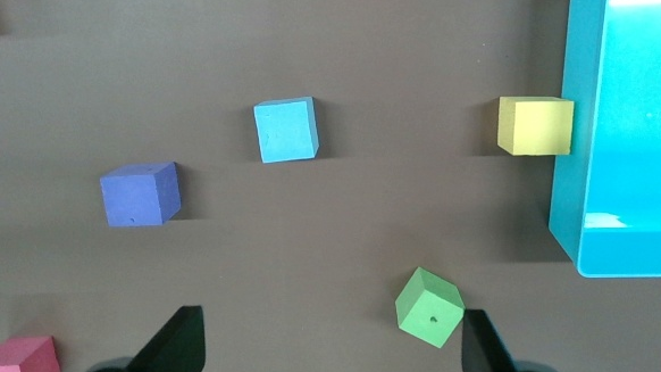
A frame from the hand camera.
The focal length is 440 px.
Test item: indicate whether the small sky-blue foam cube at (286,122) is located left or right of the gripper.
Left.
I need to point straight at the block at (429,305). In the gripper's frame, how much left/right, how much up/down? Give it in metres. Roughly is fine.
Right 0.09 m, then down 0.16 m.
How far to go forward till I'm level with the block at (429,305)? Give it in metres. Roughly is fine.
0.34 m.
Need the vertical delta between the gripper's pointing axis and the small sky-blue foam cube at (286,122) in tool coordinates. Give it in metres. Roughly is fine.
Up 0.06 m.
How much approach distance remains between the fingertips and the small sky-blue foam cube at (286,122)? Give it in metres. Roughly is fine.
0.32 m.
